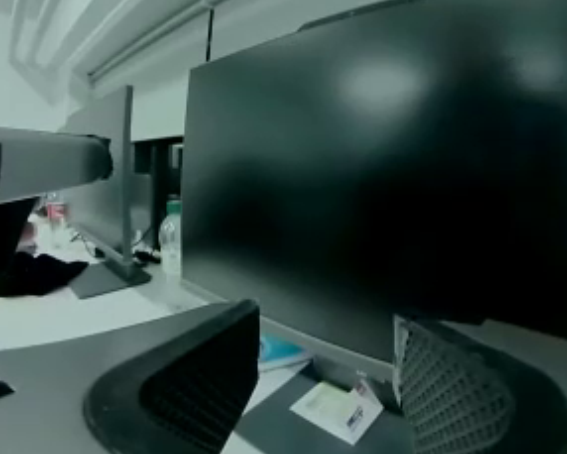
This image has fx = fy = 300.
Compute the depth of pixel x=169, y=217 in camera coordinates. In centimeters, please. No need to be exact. Along the camera's viewing axis, pixel x=169, y=217 is 56 centimeters out.
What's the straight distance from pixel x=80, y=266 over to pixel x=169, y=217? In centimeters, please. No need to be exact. A string stretched from pixel x=80, y=266 to pixel x=169, y=217 would measure 42 centimeters.
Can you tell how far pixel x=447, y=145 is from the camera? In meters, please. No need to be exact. The depth of pixel x=447, y=145 is 0.18 meters.
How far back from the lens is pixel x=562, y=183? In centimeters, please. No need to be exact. From the viewpoint of this photo, pixel x=562, y=183 is 14 centimeters away.
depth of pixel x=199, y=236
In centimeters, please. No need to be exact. Relative to the camera, pixel x=199, y=236 sits at a depth of 39 centimeters.
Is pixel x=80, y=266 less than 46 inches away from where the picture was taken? yes
